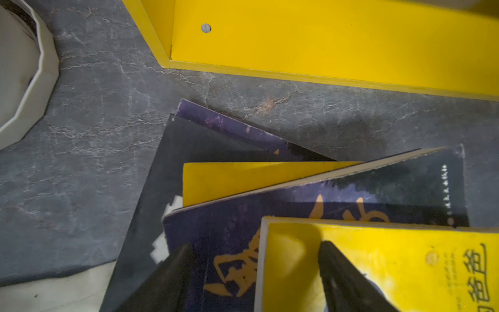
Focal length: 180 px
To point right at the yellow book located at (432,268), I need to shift 9.5 centimeters right and 0.4 centimeters down.
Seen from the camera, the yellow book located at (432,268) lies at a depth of 9.1 centimeters.
